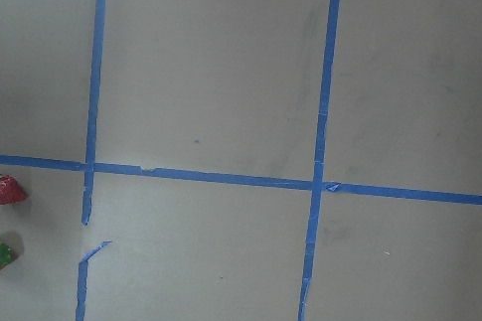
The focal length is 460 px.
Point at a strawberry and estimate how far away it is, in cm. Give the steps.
Position in the image: (3, 189)
Opposite edges: (1, 204), (13, 179)
Size in the image = sqrt((13 - 1)^2 + (204 - 179)^2) = 28 px
True size ≈ 2.8 cm
Depth = focal length * true size / size in the image = 460 * 2.8 / 28 = 46.0 cm
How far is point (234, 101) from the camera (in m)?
0.485
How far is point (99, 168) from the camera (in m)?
0.491
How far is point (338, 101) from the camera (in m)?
0.485
